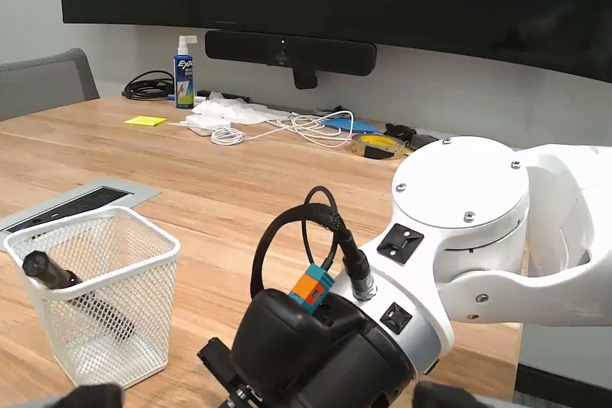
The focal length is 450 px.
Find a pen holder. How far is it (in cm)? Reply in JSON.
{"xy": [109, 323], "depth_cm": 28.4}
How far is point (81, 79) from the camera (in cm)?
127.6
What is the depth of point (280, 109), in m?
1.293
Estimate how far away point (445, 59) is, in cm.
107.6
